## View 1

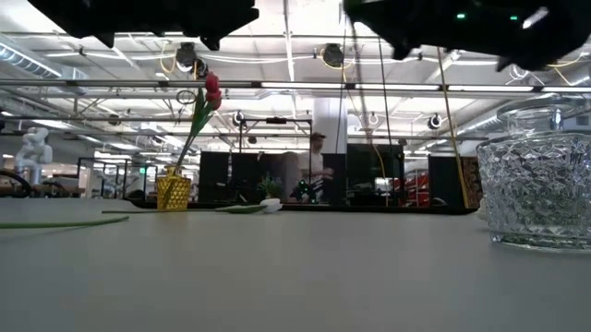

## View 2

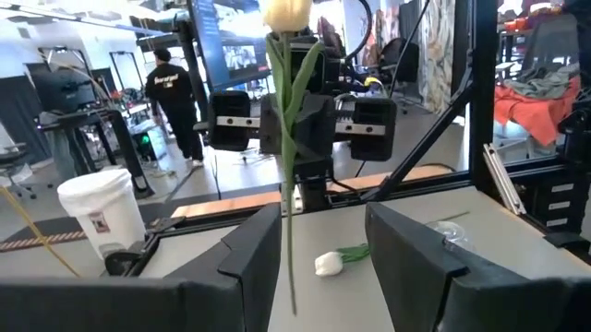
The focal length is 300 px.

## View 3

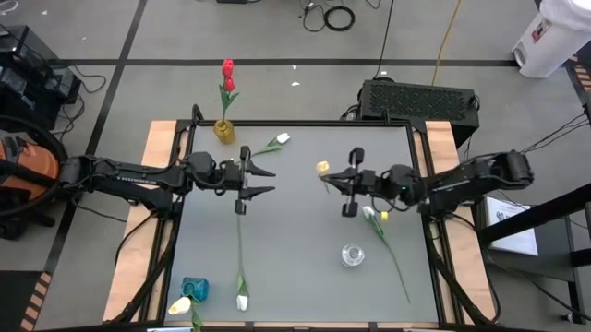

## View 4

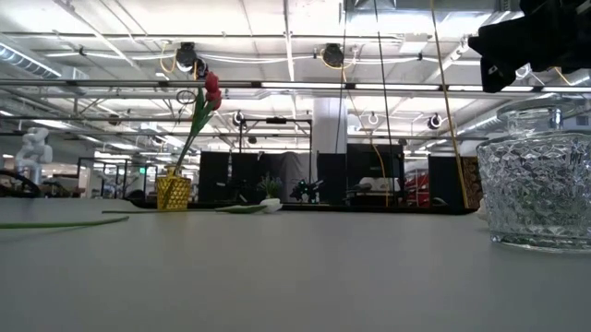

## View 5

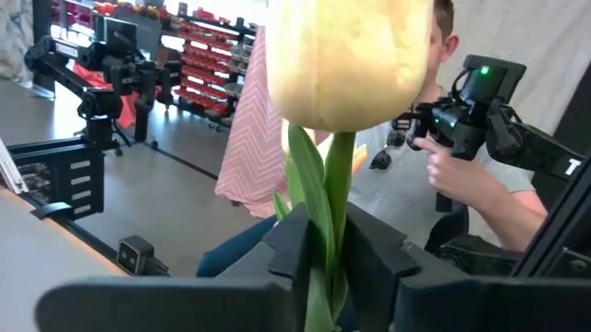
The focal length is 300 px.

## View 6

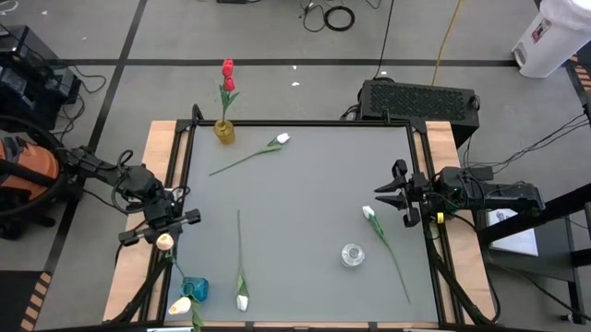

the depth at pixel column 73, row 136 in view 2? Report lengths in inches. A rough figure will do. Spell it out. One hundred forty-one inches.
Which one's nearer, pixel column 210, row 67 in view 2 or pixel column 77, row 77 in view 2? Pixel column 210, row 67 in view 2.
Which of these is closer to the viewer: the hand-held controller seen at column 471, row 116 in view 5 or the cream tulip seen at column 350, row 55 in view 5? The cream tulip.
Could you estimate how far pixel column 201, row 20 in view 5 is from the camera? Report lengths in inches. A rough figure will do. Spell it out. One hundred thirty-seven inches.
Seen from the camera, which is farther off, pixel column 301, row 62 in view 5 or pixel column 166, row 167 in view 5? Pixel column 166, row 167 in view 5.
